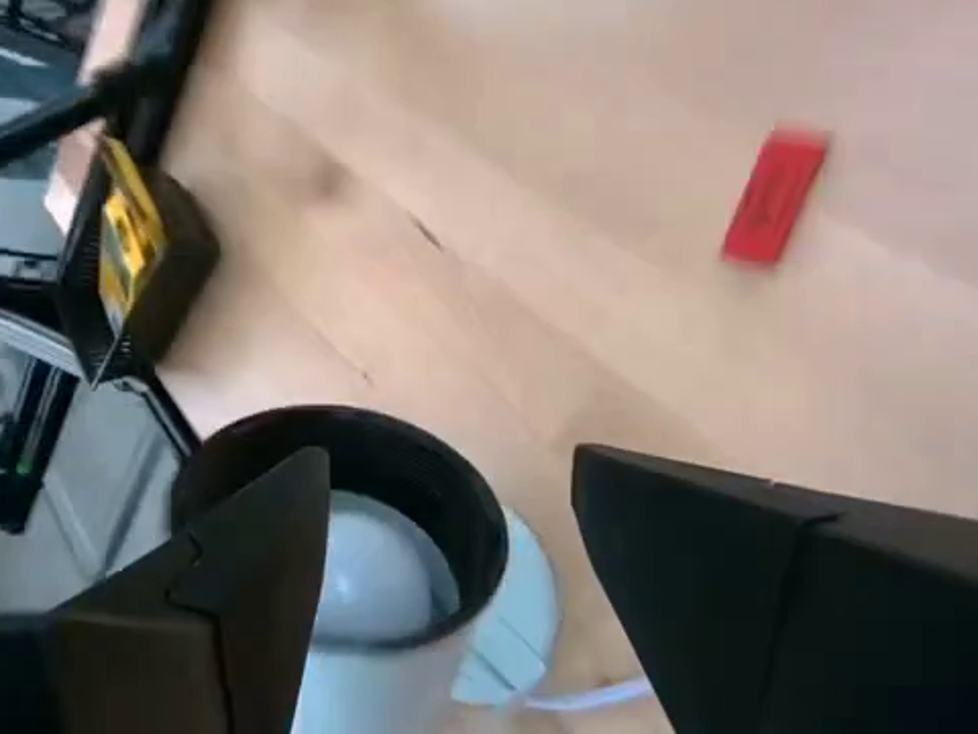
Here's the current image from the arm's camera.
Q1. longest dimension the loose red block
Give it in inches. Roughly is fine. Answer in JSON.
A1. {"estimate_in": 2}

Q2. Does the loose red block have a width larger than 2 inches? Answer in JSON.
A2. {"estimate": false}

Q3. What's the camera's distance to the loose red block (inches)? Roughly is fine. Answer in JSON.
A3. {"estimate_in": 10}

